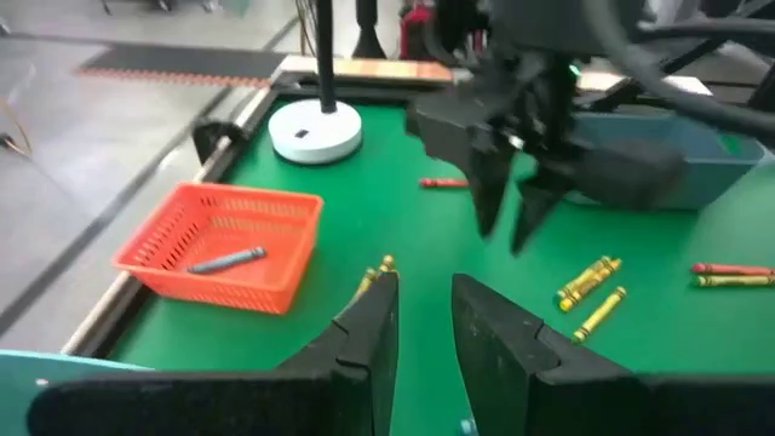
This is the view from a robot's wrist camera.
Question: State the distance between the gripper fingertips and the grey-blue crayon seen at <227, 259>. Tell me briefly.
Answer: 32.5 centimeters, roughly.

